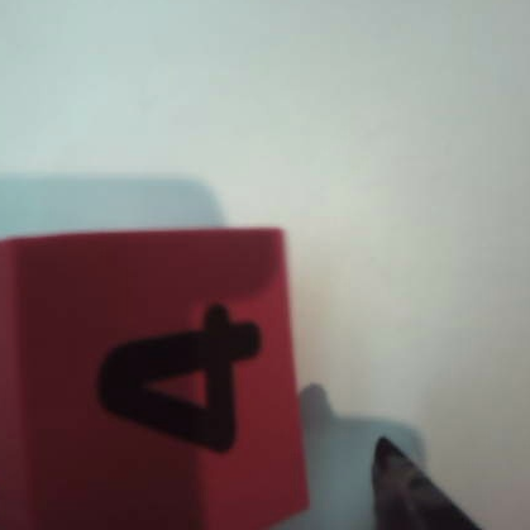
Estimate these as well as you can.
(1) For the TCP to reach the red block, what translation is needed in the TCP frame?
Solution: Left by 0.3cm, up by 2.3cm, back by 0.5cm
